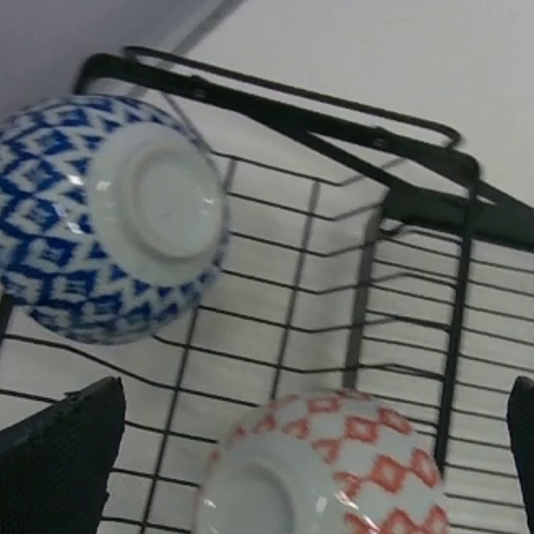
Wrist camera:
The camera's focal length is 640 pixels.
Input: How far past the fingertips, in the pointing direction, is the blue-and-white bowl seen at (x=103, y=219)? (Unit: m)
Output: ~0.112 metres
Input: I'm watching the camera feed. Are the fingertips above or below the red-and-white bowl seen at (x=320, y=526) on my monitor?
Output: above
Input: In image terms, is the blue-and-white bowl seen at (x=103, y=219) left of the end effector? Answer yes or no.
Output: yes
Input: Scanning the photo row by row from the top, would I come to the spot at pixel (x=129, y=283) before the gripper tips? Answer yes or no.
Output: yes
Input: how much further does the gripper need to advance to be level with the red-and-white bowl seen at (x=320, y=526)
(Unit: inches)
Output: ~0.6 inches
